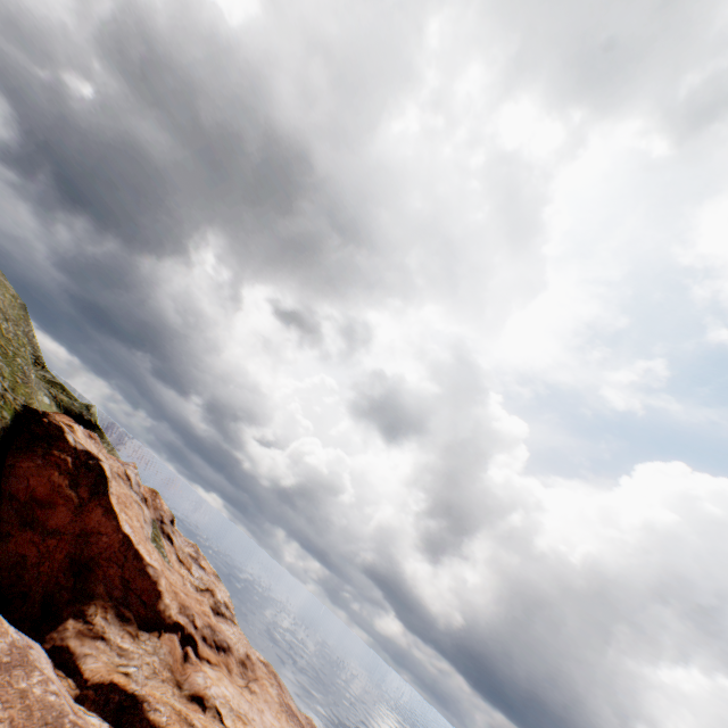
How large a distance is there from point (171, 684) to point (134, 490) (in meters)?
22.3

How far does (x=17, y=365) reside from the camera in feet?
123

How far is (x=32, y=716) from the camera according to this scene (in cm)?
1645

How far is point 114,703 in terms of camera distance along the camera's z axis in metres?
25.1

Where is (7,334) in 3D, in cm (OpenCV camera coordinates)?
(-3784, -308, 3862)

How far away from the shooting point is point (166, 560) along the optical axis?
149 feet

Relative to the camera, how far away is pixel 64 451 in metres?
34.8

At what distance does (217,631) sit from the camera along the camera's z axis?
39.2 metres

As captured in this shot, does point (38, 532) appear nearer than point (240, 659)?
Yes

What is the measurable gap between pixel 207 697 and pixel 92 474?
22362 mm

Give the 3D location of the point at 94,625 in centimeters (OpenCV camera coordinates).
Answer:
(-2121, 2059, 2870)

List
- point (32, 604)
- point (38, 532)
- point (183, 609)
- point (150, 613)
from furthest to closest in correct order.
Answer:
point (183, 609) → point (150, 613) → point (38, 532) → point (32, 604)

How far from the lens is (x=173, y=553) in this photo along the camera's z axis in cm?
4828

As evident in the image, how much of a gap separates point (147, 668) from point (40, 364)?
53699 millimetres

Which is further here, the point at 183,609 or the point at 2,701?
the point at 183,609

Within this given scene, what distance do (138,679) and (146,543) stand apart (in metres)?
13.2

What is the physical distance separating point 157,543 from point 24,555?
1869 cm

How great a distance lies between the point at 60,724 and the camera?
16922 millimetres

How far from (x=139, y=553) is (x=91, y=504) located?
6.26 m

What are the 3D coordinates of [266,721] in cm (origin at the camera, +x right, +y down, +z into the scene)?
(-949, 3489, 3550)

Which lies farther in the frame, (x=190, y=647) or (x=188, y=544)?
(x=188, y=544)

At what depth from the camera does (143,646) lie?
31.0 metres

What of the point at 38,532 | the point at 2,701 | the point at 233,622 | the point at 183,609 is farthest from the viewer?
the point at 233,622
